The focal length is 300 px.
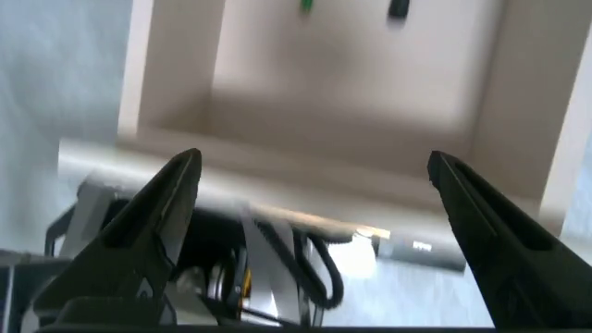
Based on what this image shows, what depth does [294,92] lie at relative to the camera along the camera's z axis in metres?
0.39

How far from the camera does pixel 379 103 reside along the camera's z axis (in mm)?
379

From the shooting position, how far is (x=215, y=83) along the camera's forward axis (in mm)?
402

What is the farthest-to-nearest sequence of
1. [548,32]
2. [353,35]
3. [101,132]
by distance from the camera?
[101,132] > [353,35] > [548,32]

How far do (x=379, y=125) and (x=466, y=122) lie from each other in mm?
106

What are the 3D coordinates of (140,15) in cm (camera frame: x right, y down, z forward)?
(-13.5, -13.4, 26.2)

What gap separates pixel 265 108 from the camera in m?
0.40

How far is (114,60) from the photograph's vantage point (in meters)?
0.86

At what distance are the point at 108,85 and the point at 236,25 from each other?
659 mm

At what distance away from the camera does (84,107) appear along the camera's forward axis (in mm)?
872

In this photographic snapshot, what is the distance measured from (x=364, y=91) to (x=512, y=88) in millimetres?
156

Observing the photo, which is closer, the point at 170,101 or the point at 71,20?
the point at 170,101

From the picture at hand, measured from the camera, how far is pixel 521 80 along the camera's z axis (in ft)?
0.98

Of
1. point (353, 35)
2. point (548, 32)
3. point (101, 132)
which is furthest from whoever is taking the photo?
point (101, 132)

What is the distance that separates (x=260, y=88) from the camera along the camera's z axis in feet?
1.30

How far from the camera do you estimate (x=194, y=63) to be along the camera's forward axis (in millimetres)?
349

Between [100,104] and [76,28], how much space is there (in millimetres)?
242

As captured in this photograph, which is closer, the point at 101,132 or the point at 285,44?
the point at 285,44

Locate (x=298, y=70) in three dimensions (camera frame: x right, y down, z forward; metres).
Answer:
(0.006, -0.125, 0.388)

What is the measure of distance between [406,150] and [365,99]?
0.08m

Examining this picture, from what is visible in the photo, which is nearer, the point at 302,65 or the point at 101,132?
the point at 302,65

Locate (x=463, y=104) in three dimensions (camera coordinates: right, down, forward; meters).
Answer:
(0.210, -0.078, 0.367)

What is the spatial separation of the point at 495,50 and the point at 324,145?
0.23 metres
